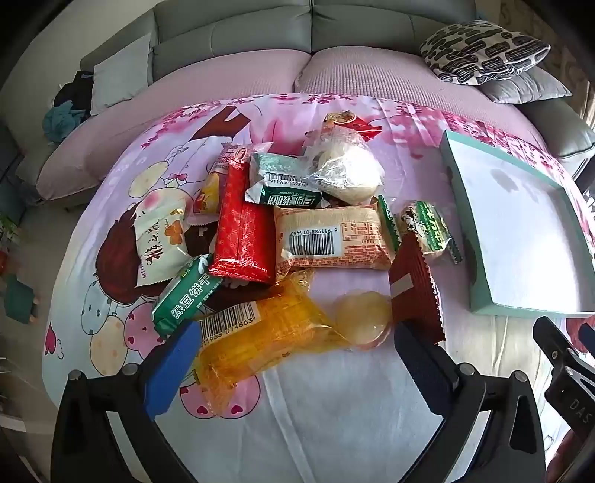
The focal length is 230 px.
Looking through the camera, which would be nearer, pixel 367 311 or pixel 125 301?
pixel 367 311

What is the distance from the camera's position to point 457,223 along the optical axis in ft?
0.63

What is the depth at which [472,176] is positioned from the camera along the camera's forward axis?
216mm

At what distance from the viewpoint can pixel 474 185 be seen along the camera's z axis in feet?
0.69

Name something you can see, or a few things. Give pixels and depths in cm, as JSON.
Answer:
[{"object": "pale bun", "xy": [350, 167], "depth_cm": 16.6}, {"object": "orange packet", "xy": [260, 334], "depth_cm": 12.2}, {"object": "green-and-white pack", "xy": [283, 182], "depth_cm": 17.5}, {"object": "pale round jelly cup", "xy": [363, 320], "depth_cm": 13.8}, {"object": "beige barcode pack", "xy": [331, 238], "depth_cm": 16.2}, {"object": "pink cartoon cloth", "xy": [335, 409], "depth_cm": 13.3}]

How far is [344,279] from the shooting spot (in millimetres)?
180

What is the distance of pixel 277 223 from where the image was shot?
7.09 inches

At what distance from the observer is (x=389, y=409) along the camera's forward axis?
127 mm

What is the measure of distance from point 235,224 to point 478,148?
1.093ft

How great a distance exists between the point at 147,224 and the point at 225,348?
0.555 ft

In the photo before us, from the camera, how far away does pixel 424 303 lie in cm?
9.0

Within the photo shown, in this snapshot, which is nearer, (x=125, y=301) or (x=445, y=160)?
(x=125, y=301)

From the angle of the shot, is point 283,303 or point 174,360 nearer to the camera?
point 174,360

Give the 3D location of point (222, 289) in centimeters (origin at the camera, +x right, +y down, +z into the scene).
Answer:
(-6.2, 2.9, 18.3)

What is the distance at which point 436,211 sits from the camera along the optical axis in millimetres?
171

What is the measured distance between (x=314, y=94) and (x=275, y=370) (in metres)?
0.42

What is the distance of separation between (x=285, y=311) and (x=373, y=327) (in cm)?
5.7

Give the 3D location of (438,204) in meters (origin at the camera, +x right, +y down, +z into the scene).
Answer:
(0.151, -0.054, 0.203)
